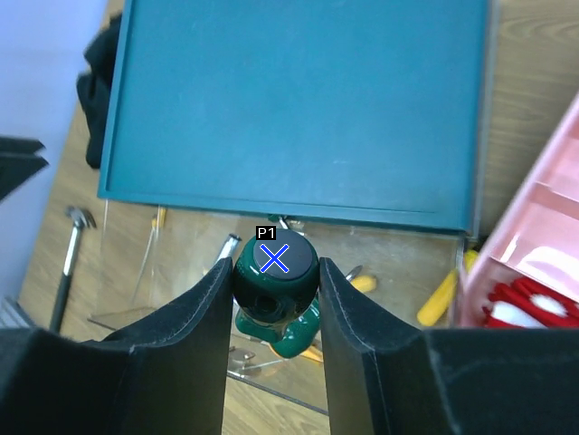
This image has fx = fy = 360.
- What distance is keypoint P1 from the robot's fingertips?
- 1.7 cm
